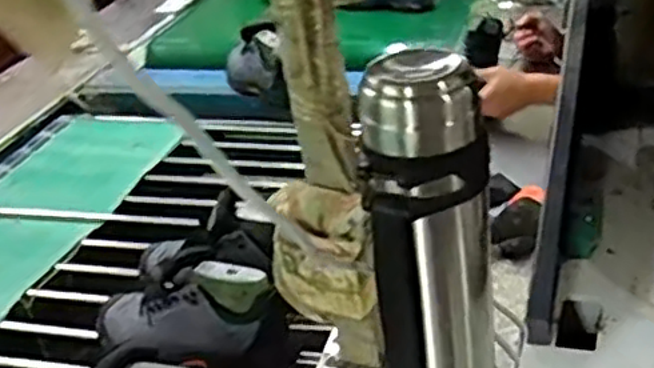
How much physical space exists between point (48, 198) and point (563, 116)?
1.108m

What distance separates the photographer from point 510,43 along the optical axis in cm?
178.7

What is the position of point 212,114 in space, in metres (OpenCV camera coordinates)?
(-0.254, -0.158, 1.868)

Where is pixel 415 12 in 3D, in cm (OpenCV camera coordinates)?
(26.6, -49.6, 229.2)

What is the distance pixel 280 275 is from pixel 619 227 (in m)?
0.392

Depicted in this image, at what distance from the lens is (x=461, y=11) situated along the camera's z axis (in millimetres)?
2242

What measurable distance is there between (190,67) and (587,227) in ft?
4.923

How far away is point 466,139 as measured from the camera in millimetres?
658

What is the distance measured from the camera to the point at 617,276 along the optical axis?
30.35 inches

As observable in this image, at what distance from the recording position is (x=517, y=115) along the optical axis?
1476 millimetres

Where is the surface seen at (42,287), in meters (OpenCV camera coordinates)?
(-0.443, 0.167, 1.293)

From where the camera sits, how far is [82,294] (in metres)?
1.266

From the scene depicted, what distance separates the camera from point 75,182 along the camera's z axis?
1640mm

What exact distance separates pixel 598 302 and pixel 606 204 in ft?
0.667

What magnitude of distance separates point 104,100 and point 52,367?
103.0 cm

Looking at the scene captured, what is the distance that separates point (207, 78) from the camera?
6.643 ft

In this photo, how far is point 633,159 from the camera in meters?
0.989
